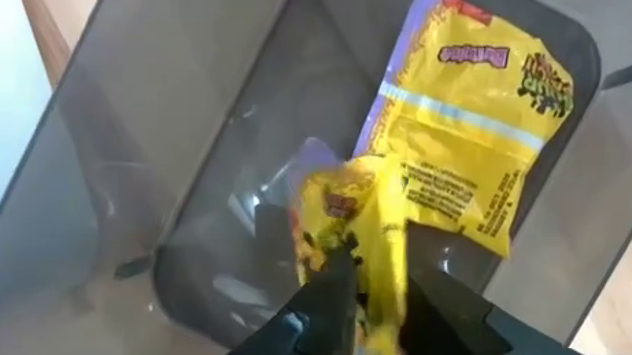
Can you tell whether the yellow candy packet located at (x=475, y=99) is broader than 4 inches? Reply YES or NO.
NO
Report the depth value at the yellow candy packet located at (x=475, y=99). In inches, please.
around 5.9 inches
